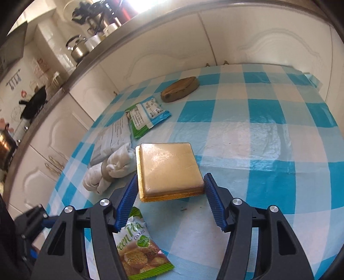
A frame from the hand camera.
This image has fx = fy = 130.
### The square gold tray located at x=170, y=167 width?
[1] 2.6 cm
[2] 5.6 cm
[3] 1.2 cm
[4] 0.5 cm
[2] 5.6 cm

